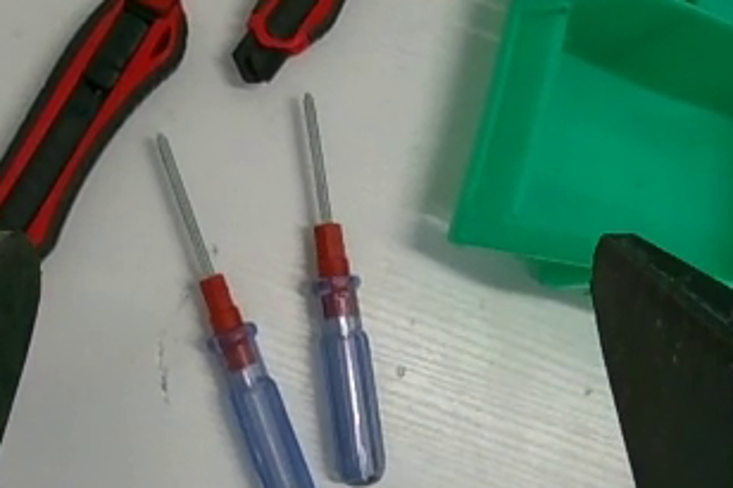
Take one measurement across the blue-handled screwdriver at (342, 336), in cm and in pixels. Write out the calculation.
True span ≈ 15.6 cm
Endpoints: (310, 96), (363, 485)
Span in pixels = sqrt((363 - 310)^2 + (485 - 96)^2) = 393 px
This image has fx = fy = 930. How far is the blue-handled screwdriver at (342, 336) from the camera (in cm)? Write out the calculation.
Distance = focal length * true span / span in pixels = 930 * 15.6 / 393 = 36.9 cm
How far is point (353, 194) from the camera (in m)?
0.40
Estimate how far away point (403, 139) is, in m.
0.41
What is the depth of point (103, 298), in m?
0.36
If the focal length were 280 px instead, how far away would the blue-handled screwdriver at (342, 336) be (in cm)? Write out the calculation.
Distance = focal length * true span / span in pixels = 280 * 15.6 / 393 = 11.1 cm
